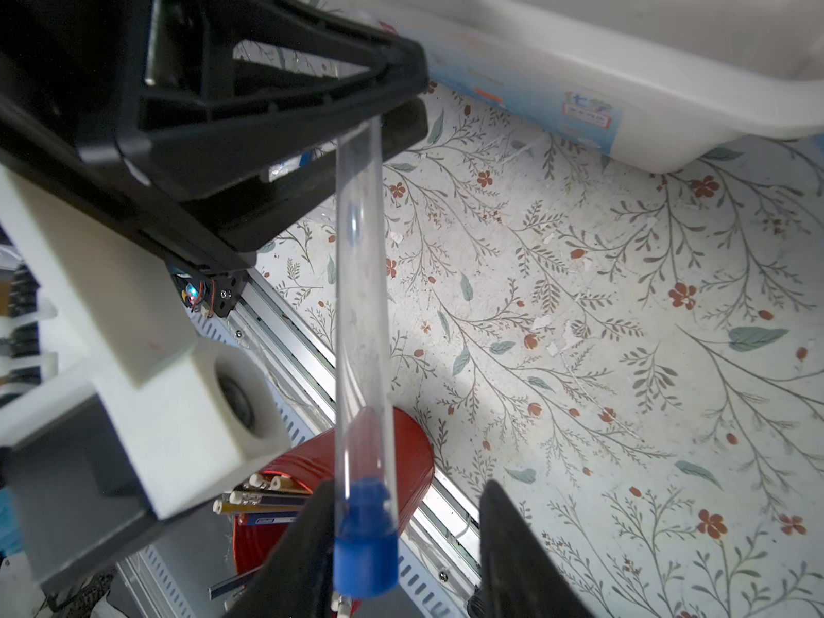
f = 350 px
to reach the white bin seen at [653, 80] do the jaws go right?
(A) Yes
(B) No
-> (A) Yes
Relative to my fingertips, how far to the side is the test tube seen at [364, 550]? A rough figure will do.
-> 10 millimeters left
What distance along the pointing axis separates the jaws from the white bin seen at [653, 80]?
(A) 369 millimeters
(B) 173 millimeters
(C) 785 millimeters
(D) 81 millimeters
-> (D) 81 millimeters
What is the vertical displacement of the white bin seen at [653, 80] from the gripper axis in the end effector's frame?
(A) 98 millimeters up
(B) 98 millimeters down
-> (A) 98 millimeters up
